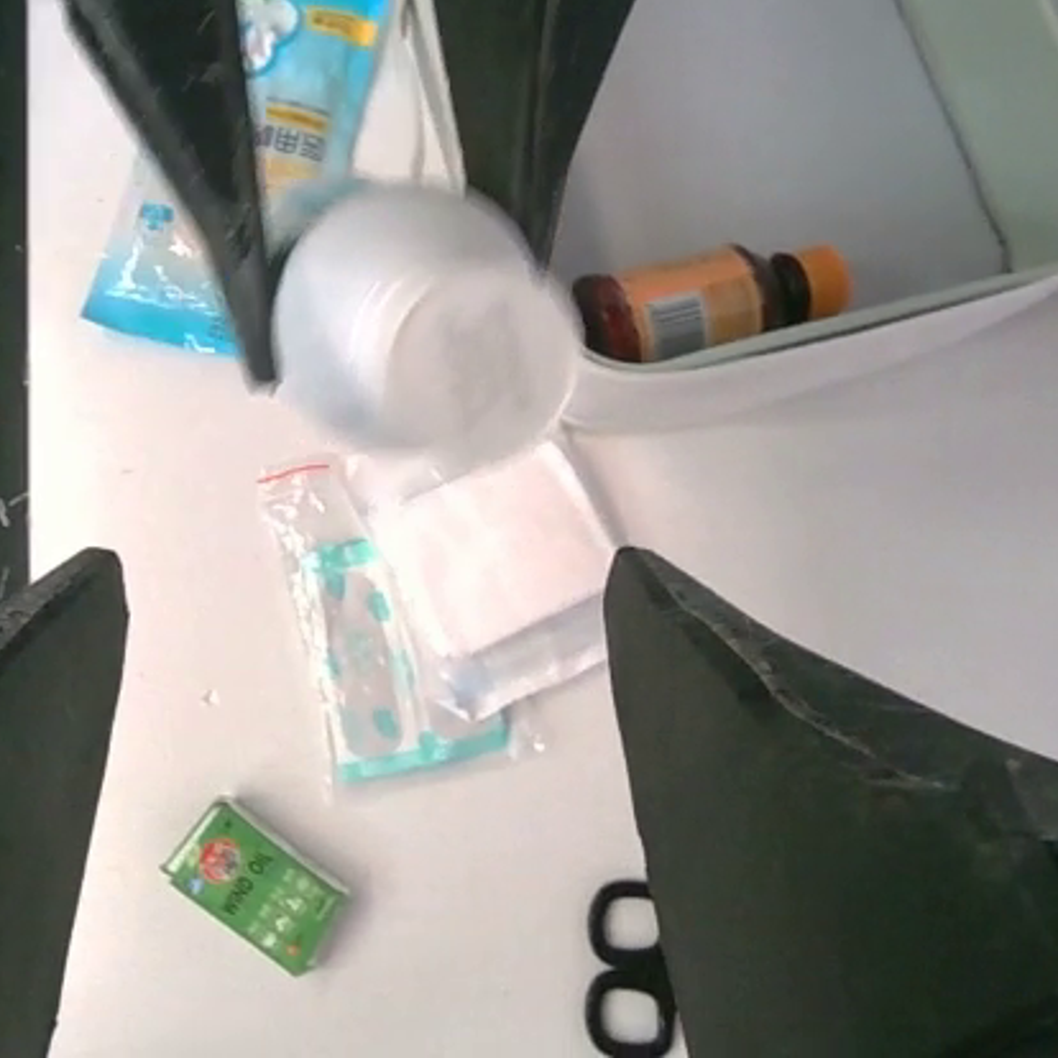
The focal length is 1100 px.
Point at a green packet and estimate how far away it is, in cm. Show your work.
Location: (236, 867)
Edges: (189, 832), (326, 938)
Apparent size = √((326 - 189)² + (938 - 832)²) = 173 px
Real size ≈ 6.2 cm
Distance from the camera = focal length × real size / apparent size = 1100 × 6.2 / 173 = 39.4 cm
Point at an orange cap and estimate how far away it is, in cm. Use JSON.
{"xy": [824, 264], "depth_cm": 41.6}
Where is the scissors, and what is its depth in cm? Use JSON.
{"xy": [635, 974], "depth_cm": 40.1}
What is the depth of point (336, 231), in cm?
17.5
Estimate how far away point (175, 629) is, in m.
0.431
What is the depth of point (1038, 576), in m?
0.433
